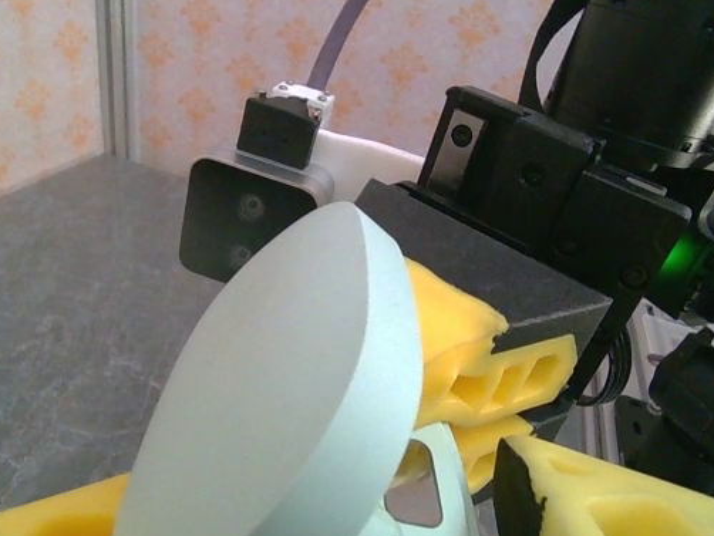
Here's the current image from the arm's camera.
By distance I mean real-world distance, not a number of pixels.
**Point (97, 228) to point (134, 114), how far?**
26.0 cm or so.

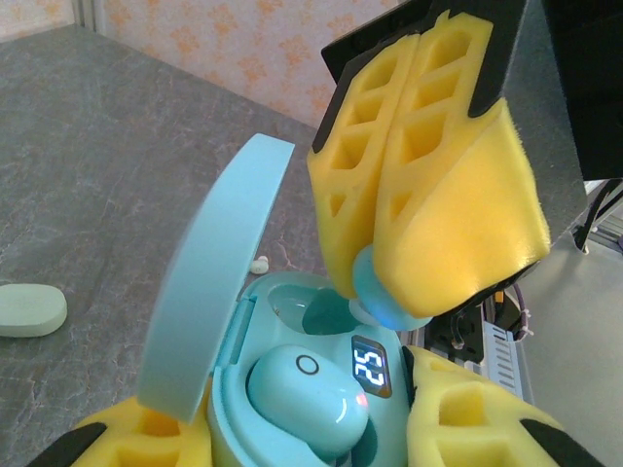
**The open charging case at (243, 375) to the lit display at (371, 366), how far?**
2.8 cm or so.

